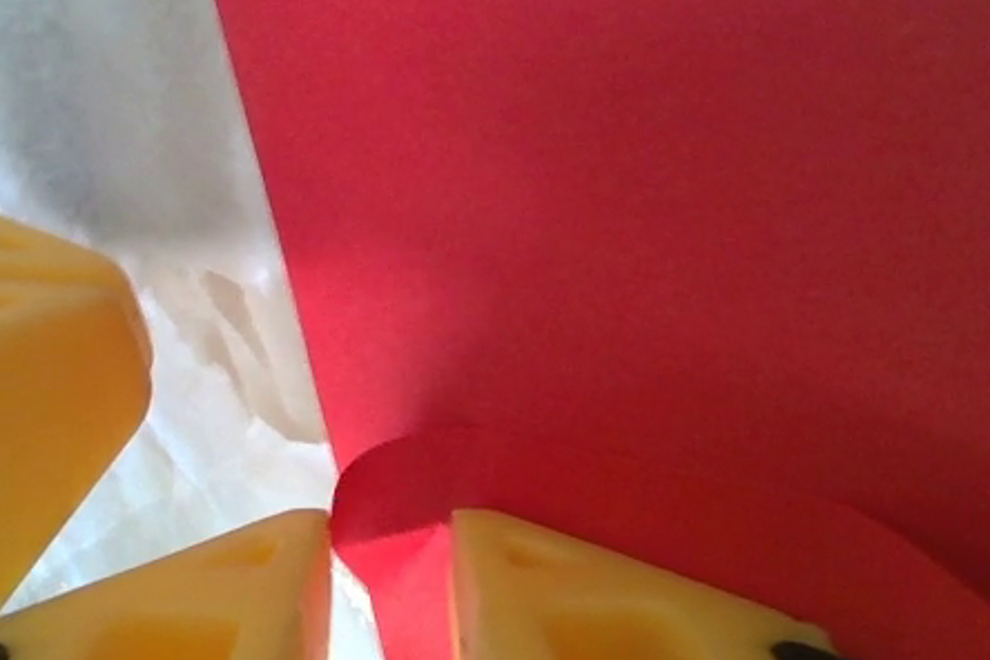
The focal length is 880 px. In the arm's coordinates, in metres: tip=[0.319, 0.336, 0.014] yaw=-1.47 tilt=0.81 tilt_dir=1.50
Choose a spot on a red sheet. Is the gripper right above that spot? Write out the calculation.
Red sheet: at (663, 10)
Going straight down, the gripper lands at: (394, 552)
Error right in the picture ≈ 0.023 m
Error up in the picture ≈ 0.058 m
Picture right, in the arm's axes = (cos(yaw), sin(yaw)) = (cos(-1.47), sin(-1.47)) = (0.101, -0.995)
Picture up, in the arm's axes = (-sin(yaw), cos(yaw)) = (0.995, 0.101)
Move = error right × picture right + error up × picture up = 0.023 × (0.101, -0.995) + 0.058 × (0.995, 0.101) = (0.060, -0.017) m
New position = tip + move = (0.319, 0.336) + (0.060, -0.017) = (0.379, 0.319) m
Distance to move = √(0.060² + (-0.017)²) = 0.062 m
Lined up (within 0.02 m)? 0.062 ≥ 0.02, so no
